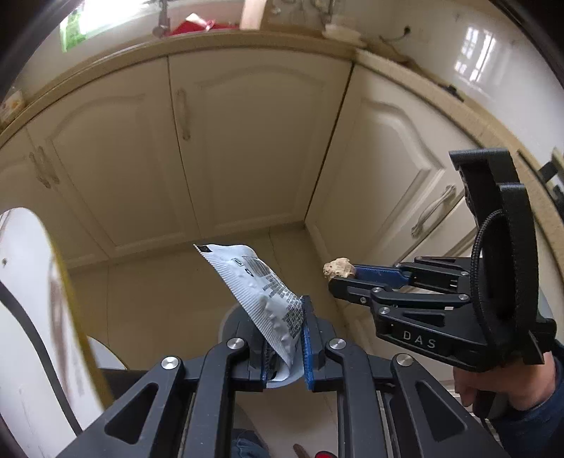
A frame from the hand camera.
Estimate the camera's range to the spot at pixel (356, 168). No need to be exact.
Approx. 57 centimetres.
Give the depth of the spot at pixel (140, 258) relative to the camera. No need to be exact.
Approx. 83 centimetres.
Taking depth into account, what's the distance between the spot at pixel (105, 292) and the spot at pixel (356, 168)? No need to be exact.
Approx. 105 centimetres.
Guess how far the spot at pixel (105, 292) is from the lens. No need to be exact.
Approx. 73 centimetres.
